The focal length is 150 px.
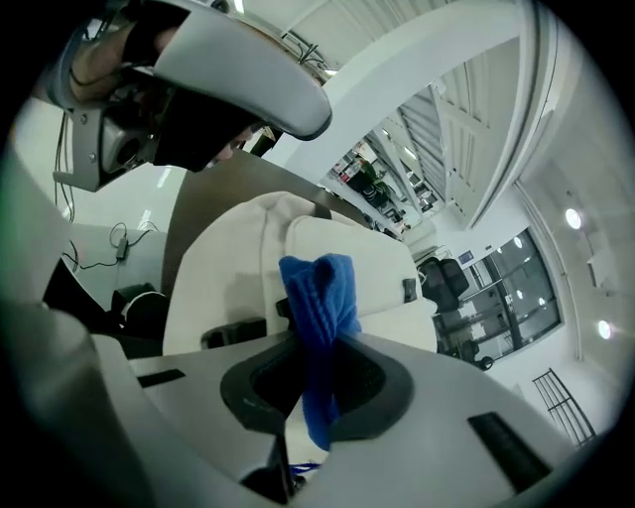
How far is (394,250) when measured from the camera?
8.63 inches

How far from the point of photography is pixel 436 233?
430.6 centimetres

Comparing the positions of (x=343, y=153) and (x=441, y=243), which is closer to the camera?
(x=343, y=153)

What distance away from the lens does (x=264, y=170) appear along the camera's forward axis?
1.279ft

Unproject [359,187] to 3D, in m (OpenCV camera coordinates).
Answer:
(0.347, -0.613, 1.269)

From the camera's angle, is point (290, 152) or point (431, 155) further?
point (431, 155)

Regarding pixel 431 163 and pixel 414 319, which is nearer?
pixel 414 319

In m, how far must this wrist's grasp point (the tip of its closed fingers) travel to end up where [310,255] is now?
0.064

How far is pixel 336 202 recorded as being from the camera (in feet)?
2.099

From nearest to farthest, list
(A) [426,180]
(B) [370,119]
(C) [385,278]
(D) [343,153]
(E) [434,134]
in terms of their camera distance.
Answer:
(C) [385,278], (B) [370,119], (D) [343,153], (E) [434,134], (A) [426,180]

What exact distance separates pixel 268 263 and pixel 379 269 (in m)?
0.131

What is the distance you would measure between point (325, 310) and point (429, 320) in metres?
0.190

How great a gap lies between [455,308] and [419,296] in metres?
1.273

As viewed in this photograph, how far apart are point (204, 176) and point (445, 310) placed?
5.276ft

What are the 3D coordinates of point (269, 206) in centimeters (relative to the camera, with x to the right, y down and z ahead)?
(-5.5, -5.0, 14.9)

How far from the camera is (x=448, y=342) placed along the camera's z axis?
3650mm

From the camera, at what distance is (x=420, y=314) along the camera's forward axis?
17.3cm

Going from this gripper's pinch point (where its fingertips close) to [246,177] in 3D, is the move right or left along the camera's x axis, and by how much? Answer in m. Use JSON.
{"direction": "left", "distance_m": 0.179}

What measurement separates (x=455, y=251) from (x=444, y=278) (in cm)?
418.0

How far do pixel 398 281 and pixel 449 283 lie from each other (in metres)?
1.339

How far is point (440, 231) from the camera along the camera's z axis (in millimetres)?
4223

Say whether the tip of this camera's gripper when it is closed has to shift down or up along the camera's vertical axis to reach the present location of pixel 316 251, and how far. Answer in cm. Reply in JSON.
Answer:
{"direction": "up", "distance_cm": 5.6}

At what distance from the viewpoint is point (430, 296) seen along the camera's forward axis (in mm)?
1087

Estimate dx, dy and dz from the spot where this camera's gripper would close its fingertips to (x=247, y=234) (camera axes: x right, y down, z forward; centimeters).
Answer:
(-6.6, -7.2, 3.0)

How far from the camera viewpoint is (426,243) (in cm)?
451.0

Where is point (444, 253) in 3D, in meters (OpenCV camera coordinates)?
(3.898, -0.024, 3.974)

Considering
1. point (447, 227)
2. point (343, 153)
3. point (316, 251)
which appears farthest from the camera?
point (447, 227)
